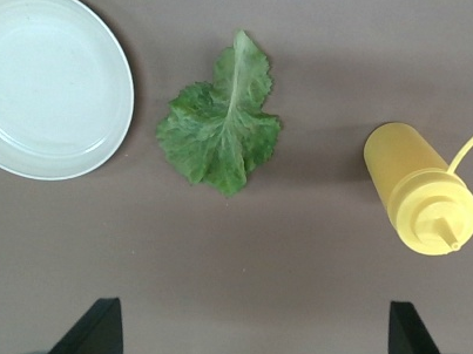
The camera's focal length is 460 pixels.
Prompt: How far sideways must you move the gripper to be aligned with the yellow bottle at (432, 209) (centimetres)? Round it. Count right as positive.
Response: 11

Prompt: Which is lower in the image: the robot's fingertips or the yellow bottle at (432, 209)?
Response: the robot's fingertips

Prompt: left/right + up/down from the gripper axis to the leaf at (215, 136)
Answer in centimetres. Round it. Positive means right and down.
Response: [-6, -4]

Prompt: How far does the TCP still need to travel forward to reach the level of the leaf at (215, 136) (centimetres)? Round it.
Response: 31

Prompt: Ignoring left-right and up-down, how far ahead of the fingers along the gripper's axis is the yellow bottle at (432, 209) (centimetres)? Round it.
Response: 16

